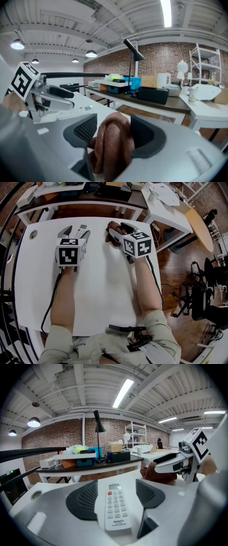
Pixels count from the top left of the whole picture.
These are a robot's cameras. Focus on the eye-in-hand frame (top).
Which is closest to the camera between the surface at x=101, y=44 and the surface at x=58, y=66?
the surface at x=101, y=44
Say the depth of the surface at x=101, y=78. Report lengths in cm.
403 cm
What's the camera depth reading for the surface at x=142, y=51, in cm?
209 cm
distance camera the surface at x=110, y=94
Report lengths in cm.
55 cm
does the surface at x=118, y=35 sit further than 80 cm away from the lens
yes
depth from camera for the surface at x=124, y=37
Report lengths in cm.
194 cm
